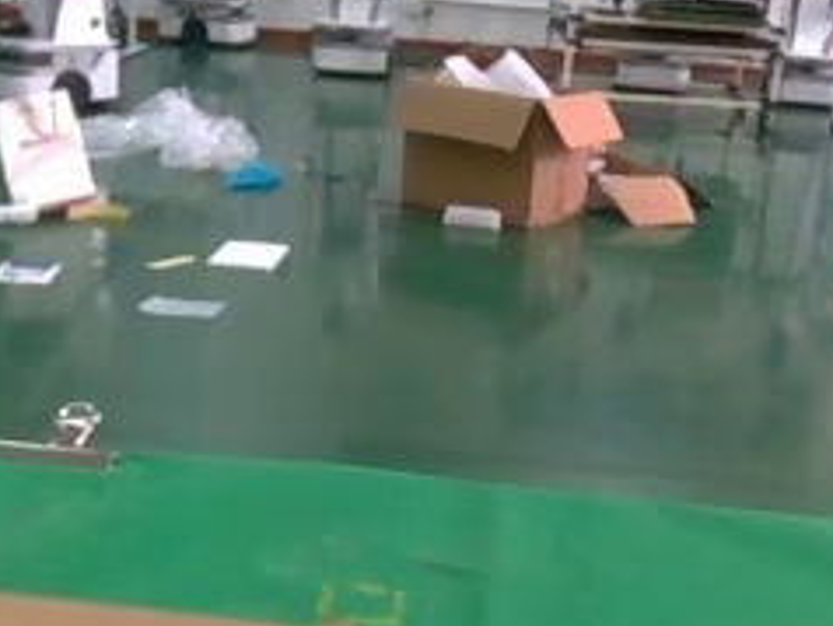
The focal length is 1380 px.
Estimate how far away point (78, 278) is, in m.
3.41
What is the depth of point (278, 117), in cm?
506.8
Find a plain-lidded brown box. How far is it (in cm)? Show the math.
Position in the image: (491, 148)
Endpoints: (404, 147), (589, 163)
Apparent span = √((589 - 404)² + (163 - 147)²) = 186 px
Actual span ≈ 55.8 cm
Distance from the camera = focal length × actual span / apparent span = 1380 × 55.8 / 186 = 414.0 cm
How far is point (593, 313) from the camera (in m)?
3.46
